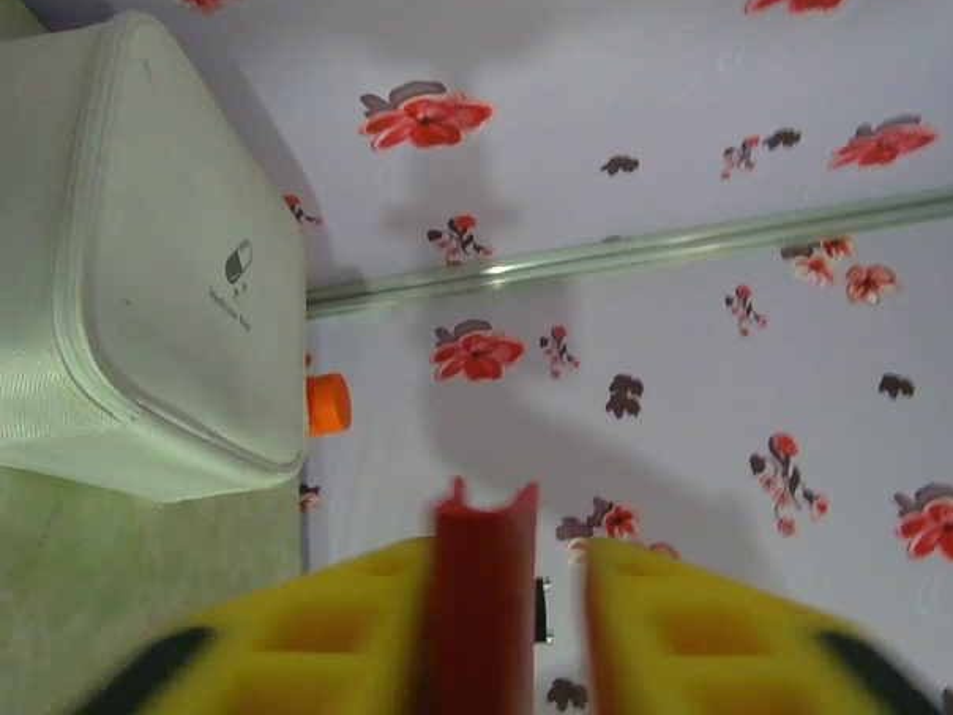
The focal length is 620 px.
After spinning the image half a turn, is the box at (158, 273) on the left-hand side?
No.
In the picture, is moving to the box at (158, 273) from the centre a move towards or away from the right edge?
Away from.
